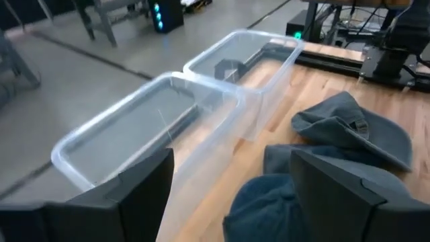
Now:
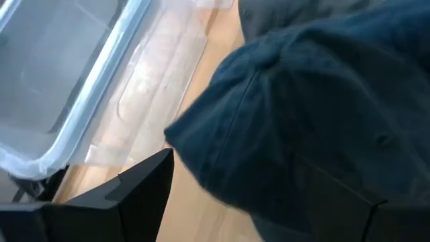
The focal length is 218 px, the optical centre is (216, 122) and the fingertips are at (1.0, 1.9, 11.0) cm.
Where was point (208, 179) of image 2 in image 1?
out of view
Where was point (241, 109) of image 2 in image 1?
[273, 217]
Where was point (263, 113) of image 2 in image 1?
[284, 222]
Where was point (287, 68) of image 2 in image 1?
[301, 204]
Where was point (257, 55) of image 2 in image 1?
[286, 192]
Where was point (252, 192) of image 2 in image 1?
out of view
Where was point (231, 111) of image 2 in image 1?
[268, 216]
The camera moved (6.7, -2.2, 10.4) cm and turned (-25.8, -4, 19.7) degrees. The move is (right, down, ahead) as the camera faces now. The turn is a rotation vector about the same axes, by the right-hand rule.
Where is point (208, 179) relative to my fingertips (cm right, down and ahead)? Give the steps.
Match in image 1: out of view, so can't triangulate
Depth ≈ 11.4 cm
Right of the camera = (x - centre x) · depth / focal length = (208 - 216) · 11.4 / 218 = -0.4 cm
Down from the camera = (y - centre y) · depth / focal length = (179 - 122) · 11.4 / 218 = 3.0 cm
Offset = (right, down, depth) - fingertips = (-0.4, 3.0, 11.4) - (1.0, 1.9, 11.0) = (-1.4, 1.1, 0.4) cm
If I closed now, would that point be between the fingertips? maybe
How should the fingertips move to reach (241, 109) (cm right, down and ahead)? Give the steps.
Match in image 1: (273, 217)
Lens distortion: small
Without the rotation = (273, 217) rotated by (25.8, 4, -19.7) degrees = (297, 90)
Shift in x = 297 - 241 = 56 px
Pixels from centre = 297 - 216 = 81 px
Depth = (focal length · move right - pixels from centre · move ahead) / shift = (218 · 6.7 - 81 · 10.4) / 56 = (1460.6 - 842.4) / 56 = 618.2 / 56 = 11.0 cm
Right of the camera = (x - centre x) · depth / focal length = (241 - 216) · 11.0 / 218 = 1.3 cm
Down from the camera = (y - centre y) · depth / focal length = (109 - 122) · 11.0 / 218 = -0.7 cm
Offset = (right, down, depth) - fingertips = (1.3, -0.7, 11.0) - (1.0, 1.9, 11.0) = (0.3, -2.6, 0.0) cm
If I closed now, would that point be between the fingertips? no
